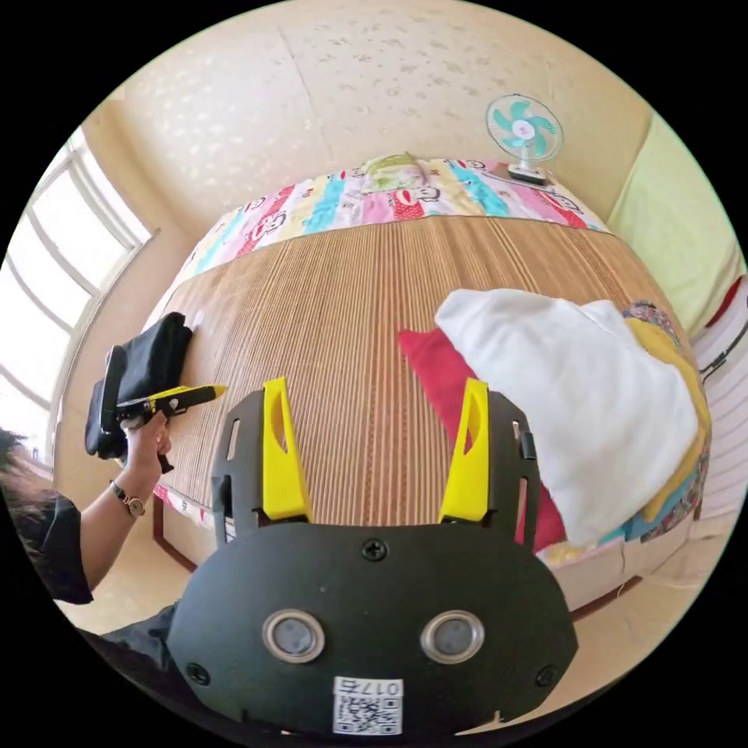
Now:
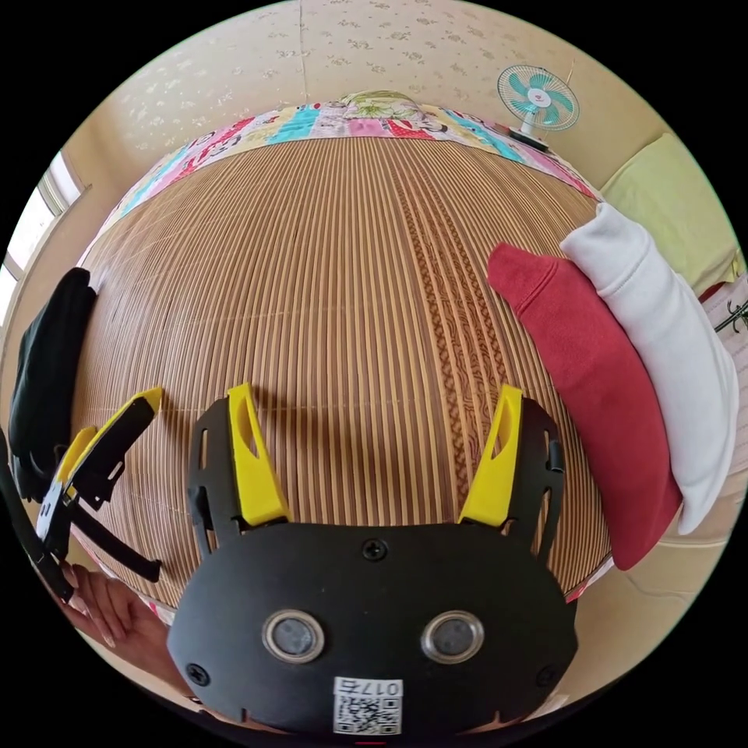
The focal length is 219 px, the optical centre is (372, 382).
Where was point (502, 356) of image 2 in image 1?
[401, 388]
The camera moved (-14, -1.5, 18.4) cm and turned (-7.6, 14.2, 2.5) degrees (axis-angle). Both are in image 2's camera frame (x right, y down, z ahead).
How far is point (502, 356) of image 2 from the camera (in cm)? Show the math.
Match in image 1: (401, 388)
Lens distortion: too large to triangulate
Depth ≈ 15.1 cm
